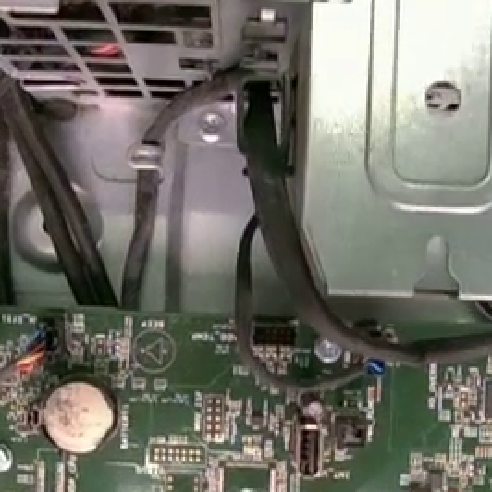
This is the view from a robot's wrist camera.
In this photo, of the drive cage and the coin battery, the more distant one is the coin battery.
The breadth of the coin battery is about 0.8 in.
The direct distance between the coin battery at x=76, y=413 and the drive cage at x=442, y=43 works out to 5.5 in.
